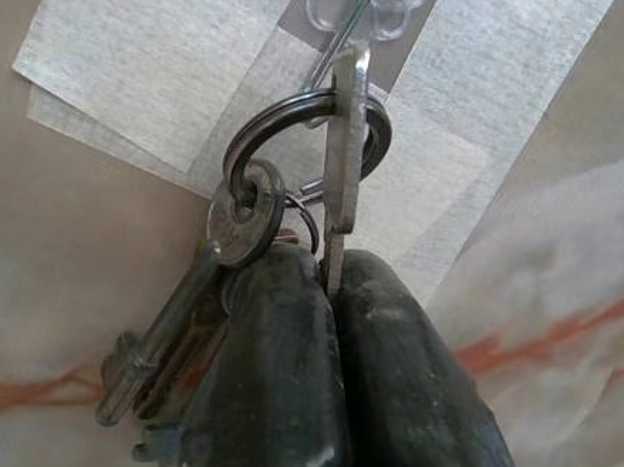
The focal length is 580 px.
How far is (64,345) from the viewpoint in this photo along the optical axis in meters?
0.12

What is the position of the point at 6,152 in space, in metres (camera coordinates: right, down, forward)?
(-0.055, -0.015, 0.097)

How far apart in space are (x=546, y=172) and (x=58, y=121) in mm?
105

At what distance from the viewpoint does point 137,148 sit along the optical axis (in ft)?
0.34

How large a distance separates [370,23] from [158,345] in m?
0.08

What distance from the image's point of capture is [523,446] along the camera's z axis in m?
0.18

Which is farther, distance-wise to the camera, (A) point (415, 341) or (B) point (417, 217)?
(B) point (417, 217)

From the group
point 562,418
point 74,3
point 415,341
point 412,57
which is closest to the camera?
point 415,341

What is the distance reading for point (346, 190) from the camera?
0.09m

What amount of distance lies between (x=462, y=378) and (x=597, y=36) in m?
0.09

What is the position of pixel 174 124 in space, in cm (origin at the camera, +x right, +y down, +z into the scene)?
(-2.6, -2.0, 10.4)

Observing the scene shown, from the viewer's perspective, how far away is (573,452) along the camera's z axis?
7.45 inches

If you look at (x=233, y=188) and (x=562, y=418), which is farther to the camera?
(x=562, y=418)

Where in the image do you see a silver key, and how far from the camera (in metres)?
(348, 135), 0.093 metres

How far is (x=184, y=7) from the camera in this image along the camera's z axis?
95 millimetres

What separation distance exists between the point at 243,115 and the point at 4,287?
2.32 inches

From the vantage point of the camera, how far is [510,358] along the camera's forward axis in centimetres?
16.0

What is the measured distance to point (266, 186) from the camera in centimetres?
10.5
